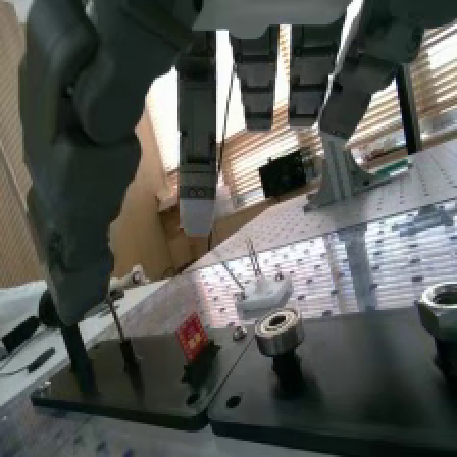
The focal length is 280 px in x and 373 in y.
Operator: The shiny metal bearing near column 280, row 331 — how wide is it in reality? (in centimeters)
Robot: Around 2.0 cm.
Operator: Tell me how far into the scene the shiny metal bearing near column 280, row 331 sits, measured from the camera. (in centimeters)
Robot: Around 12.7 cm.
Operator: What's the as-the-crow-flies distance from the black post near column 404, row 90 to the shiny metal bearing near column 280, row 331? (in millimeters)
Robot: Around 1921 mm.
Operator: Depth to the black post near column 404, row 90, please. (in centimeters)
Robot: Around 163.5 cm.
